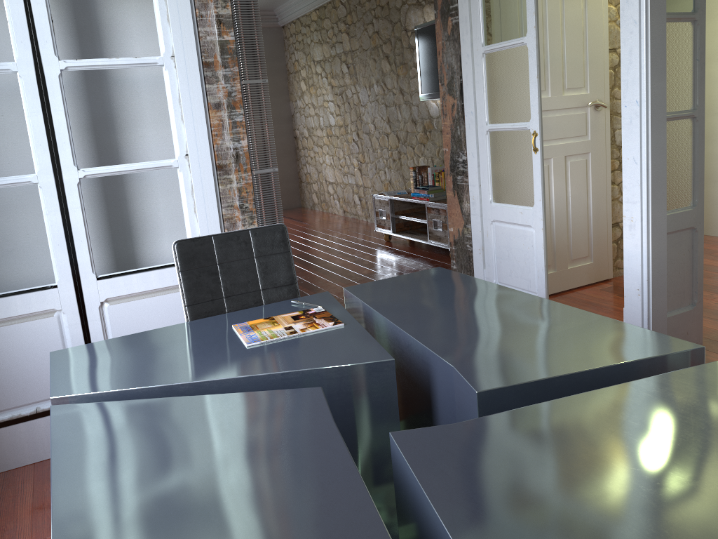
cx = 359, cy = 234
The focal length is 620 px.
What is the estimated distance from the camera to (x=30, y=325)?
2.53 metres

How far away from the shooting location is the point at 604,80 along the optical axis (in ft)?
13.6

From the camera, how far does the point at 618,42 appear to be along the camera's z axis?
4208mm

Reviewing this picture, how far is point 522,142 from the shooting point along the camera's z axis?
10.9 feet

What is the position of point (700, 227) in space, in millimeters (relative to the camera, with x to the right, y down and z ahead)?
(1641, -34, 2987)

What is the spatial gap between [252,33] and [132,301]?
128 cm

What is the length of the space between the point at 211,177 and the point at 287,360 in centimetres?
132

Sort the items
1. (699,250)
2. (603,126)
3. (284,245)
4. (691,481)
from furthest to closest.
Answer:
(603,126) → (699,250) → (284,245) → (691,481)

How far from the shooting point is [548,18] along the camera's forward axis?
3.88m

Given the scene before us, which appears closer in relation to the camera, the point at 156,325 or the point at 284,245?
the point at 284,245

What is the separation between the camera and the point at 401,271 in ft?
17.1

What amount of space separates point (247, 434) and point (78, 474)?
0.32 m

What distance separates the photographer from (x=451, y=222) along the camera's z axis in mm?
4048

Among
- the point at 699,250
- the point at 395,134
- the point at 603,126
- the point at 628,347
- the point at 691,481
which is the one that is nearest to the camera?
the point at 691,481

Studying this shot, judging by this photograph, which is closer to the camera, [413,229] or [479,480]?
[479,480]

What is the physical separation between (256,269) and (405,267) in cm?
316

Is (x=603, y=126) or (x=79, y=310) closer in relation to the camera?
(x=79, y=310)

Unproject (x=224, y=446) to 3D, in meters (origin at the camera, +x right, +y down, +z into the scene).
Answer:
(-0.27, 0.42, 1.24)

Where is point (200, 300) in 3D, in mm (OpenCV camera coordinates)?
(-560, 234, 2201)

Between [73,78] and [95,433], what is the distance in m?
1.97

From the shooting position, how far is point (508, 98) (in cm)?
336

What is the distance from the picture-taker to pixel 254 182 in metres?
2.84

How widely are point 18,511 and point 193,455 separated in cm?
149
